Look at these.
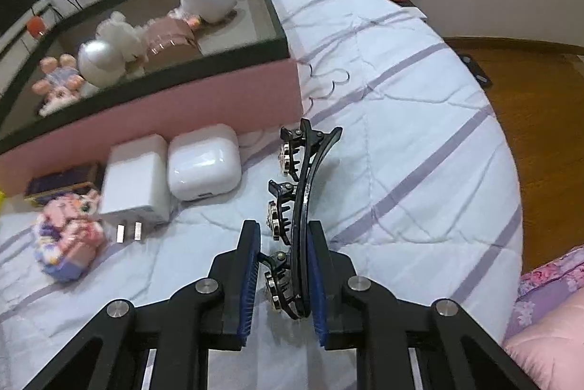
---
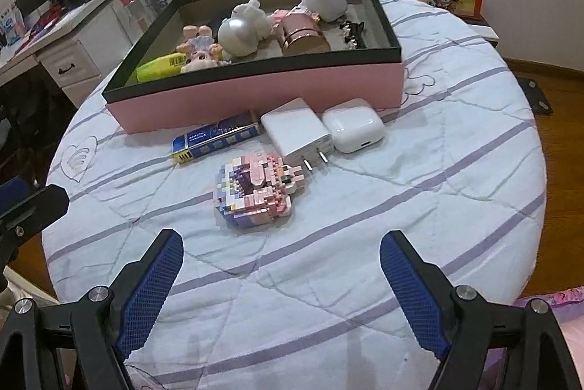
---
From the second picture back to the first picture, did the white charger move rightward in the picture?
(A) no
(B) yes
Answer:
(A)
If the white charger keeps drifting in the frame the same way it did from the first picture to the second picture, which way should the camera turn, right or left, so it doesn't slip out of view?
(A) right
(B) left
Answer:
(A)
